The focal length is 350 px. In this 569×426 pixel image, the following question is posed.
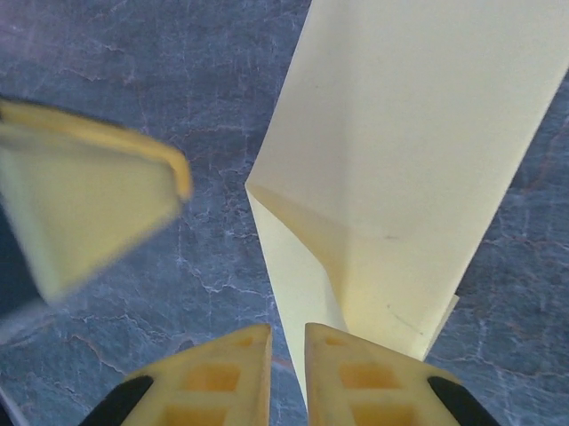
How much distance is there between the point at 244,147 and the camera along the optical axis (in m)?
0.166

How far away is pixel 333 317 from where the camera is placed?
0.138 meters

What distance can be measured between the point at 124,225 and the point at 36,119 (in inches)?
1.33

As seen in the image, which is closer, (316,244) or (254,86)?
(316,244)

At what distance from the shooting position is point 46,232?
83mm

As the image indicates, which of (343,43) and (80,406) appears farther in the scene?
(80,406)

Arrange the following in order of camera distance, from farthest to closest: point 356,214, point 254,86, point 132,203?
point 254,86, point 356,214, point 132,203

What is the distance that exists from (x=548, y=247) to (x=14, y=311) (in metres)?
0.147

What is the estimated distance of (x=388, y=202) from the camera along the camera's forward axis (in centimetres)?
12.8

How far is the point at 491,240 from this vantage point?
0.111m

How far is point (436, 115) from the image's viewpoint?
120 mm

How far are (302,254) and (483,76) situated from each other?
0.091 m

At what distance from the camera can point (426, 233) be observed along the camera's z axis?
0.120 m

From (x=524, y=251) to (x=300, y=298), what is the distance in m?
0.083

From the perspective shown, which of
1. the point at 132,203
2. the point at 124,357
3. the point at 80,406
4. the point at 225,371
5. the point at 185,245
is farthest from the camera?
the point at 80,406

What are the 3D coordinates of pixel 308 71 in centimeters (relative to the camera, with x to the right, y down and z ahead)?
(0.9, -5.9, 14.8)

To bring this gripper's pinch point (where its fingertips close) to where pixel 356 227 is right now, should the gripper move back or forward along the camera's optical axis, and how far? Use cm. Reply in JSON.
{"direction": "forward", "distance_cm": 4.1}

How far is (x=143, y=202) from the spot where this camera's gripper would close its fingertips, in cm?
5.6

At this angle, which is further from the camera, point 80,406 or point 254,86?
point 80,406

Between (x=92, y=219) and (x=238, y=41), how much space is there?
12.0 centimetres

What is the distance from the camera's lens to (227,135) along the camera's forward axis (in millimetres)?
172

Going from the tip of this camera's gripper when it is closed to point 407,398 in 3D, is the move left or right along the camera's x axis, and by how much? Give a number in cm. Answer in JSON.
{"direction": "right", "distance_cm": 2.0}

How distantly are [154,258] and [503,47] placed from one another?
0.191m

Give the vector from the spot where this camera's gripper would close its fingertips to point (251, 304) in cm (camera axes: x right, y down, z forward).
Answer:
(-1.8, 0.9, 7.0)

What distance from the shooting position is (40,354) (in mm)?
279

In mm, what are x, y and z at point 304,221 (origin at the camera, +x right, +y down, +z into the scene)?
(7, 5, 147)

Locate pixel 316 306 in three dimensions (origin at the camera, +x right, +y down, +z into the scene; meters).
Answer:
(0.012, 0.040, 0.142)
